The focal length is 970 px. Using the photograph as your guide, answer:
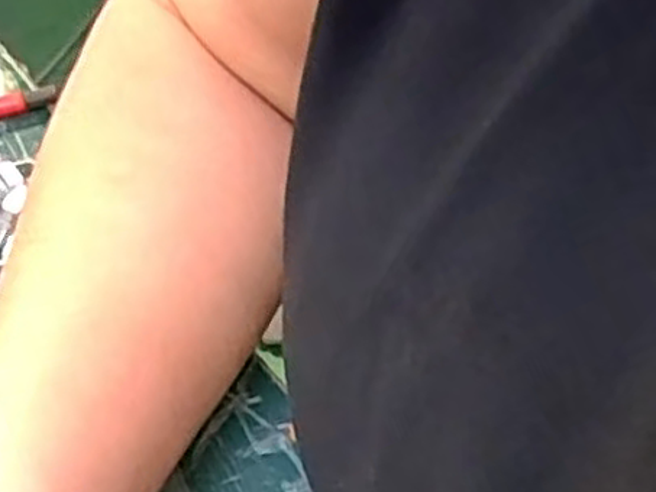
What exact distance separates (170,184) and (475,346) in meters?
0.140

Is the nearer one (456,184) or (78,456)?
(456,184)

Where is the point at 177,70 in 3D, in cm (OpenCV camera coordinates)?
(-4.6, -5.3, 29.7)

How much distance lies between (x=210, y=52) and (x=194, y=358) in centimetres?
9.5

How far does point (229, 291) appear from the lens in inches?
11.17

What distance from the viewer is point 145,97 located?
0.968 ft

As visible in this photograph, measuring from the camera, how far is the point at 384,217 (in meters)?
0.190

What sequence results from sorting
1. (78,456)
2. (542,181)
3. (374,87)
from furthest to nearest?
1. (78,456)
2. (374,87)
3. (542,181)

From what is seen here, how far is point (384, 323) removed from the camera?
7.36 inches

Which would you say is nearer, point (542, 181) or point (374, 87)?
point (542, 181)

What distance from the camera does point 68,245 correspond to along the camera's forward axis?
0.275 meters

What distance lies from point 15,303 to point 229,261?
0.199ft

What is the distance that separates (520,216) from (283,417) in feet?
0.550

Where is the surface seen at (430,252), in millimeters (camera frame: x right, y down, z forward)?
(19, 1, 179)

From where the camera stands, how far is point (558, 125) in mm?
159

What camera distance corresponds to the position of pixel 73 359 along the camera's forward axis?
0.831 feet

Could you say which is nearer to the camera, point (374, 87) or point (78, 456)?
point (374, 87)

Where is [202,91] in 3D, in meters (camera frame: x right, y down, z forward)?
(-0.038, -0.047, 0.297)

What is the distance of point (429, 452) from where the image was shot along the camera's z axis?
6.97 inches

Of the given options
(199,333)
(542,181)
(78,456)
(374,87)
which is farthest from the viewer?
(199,333)

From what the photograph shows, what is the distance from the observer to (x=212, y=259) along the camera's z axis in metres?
0.280

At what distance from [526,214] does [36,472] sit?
0.453 feet

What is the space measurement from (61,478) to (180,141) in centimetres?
10.5
